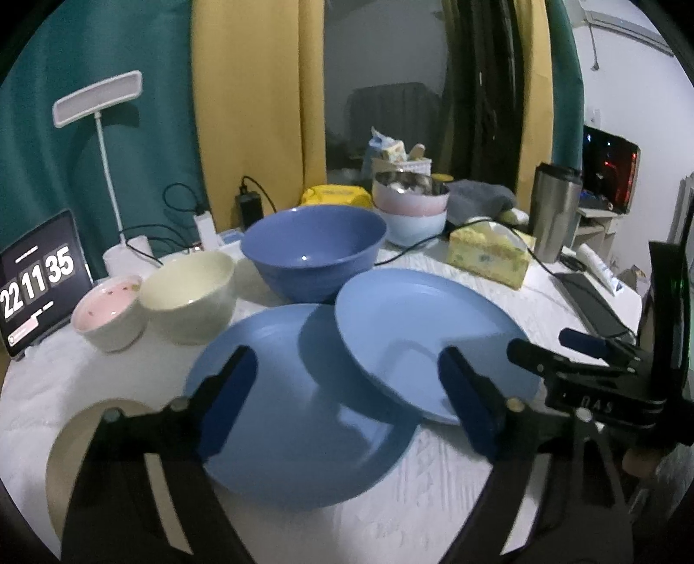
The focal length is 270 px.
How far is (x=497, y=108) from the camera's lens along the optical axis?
0.76m

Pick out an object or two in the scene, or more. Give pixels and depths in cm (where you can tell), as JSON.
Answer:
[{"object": "desk lamp", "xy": [98, 97]}, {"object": "clock tablet", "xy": [39, 277]}, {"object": "blue bowl", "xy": [312, 256], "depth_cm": 37.0}, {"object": "cream bowl", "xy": [187, 290], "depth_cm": 29.8}, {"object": "beige plate", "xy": [70, 447]}, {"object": "small pink bowl", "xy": [109, 312]}]

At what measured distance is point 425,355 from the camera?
21.2 cm

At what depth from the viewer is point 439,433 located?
0.17m

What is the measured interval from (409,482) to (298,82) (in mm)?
536

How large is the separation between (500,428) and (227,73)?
499 millimetres

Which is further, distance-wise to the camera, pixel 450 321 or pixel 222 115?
pixel 222 115

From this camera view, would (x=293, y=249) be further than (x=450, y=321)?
Yes

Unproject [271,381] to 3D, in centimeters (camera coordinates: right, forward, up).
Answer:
(-6.4, 21.4, -8.7)

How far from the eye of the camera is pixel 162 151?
33.8 cm

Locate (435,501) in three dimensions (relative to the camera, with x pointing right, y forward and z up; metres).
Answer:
(0.061, 0.126, -0.150)

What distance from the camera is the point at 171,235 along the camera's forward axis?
1.343 ft

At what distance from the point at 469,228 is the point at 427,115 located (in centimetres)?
99.9

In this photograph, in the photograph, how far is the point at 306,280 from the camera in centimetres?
24.3

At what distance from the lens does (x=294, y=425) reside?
18.1 cm

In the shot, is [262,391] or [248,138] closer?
[262,391]

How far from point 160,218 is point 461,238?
0.49 m

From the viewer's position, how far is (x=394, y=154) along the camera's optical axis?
1.522 feet
